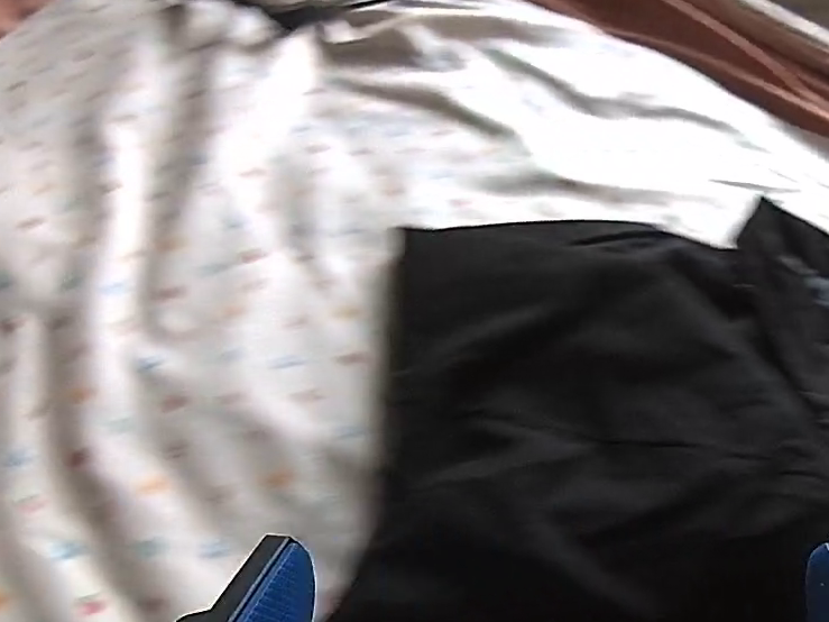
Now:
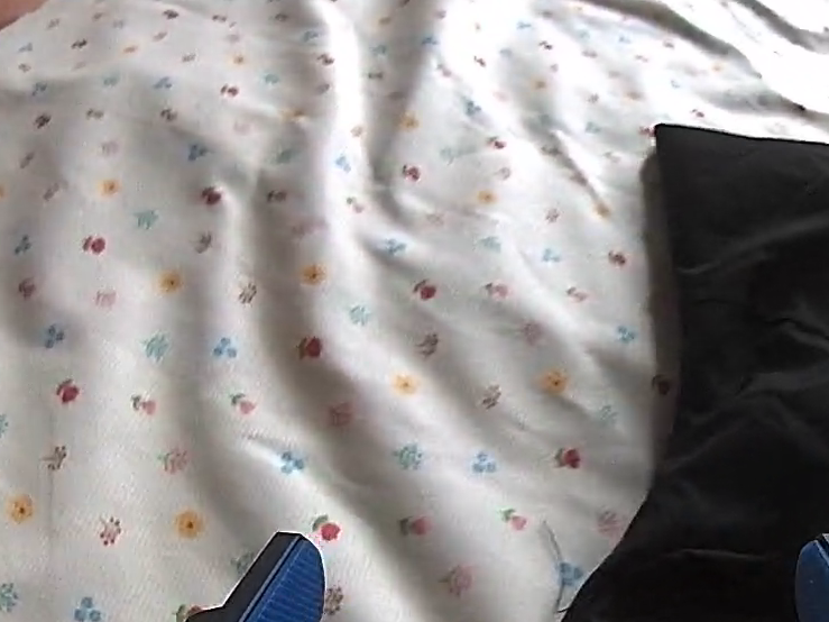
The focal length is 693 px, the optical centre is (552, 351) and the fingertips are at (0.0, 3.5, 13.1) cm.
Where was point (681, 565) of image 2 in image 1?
out of view
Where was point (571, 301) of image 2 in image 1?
[300, 404]
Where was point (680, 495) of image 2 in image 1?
[373, 576]
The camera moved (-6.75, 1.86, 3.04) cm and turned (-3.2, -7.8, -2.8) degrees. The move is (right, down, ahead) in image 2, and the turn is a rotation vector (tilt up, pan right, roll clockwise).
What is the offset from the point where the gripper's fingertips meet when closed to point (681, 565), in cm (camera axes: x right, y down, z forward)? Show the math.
In image 1: out of view, so can't triangulate
Estimated depth: about 17.5 cm
Right of the camera: about 3.4 cm
Down from the camera: about 5.7 cm
From the fingertips = (right, down, depth) - fingertips = (3.4, 5.7, 17.5) - (0.0, 3.5, 13.1) = (3.4, 2.2, 4.4) cm
Between the fingers? no
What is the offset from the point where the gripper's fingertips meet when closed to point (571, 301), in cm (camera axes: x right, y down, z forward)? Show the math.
In image 1: (300, 404)
Lens distortion: too large to triangulate
Estimated depth: about 23.1 cm
Right of the camera = (x - centre x) * depth / focal length = (571 - 552) * 23.1 / 693 = 0.6 cm
Down from the camera = (y - centre y) * depth / focal length = (301 - 351) * 23.1 / 693 = -1.7 cm
From the fingertips = (right, down, depth) - fingertips = (0.6, -1.7, 23.1) - (0.0, 3.5, 13.1) = (0.6, -5.2, 10.0) cm
Between the fingers? no
